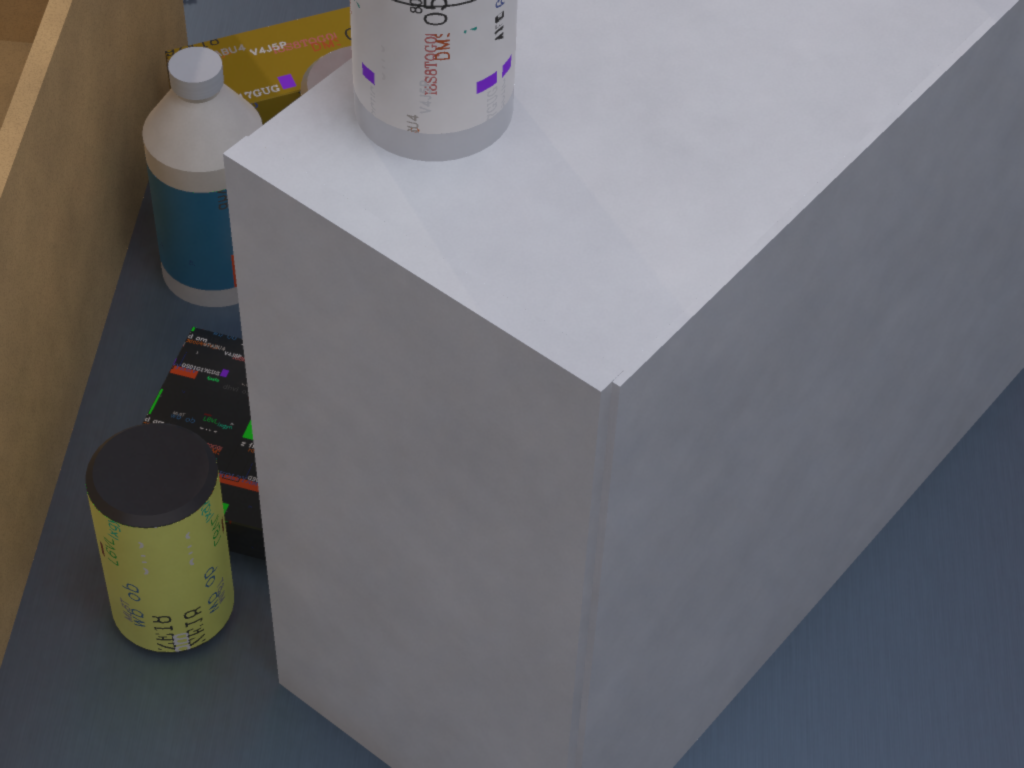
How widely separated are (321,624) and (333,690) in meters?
0.056

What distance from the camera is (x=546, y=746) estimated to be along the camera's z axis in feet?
3.206

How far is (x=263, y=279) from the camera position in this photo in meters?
0.885

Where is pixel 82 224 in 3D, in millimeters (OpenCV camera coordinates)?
(-245, -91, 1225)

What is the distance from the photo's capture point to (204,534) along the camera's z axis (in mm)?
1088

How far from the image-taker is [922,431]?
46.31 inches

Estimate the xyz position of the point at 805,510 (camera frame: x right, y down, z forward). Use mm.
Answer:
(145, 63, 1065)

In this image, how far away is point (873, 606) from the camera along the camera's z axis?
118.4 cm

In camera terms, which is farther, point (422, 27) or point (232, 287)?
point (232, 287)

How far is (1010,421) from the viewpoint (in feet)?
4.171

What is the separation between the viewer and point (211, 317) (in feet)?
4.288

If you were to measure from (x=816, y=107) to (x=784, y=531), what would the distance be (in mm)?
260

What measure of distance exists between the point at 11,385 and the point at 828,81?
46.9 cm

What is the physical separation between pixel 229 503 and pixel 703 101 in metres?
0.427

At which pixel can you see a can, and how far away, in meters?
(161, 536), 1.068 meters

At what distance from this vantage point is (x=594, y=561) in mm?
861

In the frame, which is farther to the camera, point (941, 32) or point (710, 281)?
point (941, 32)

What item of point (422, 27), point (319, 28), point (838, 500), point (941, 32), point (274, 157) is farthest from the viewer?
point (319, 28)
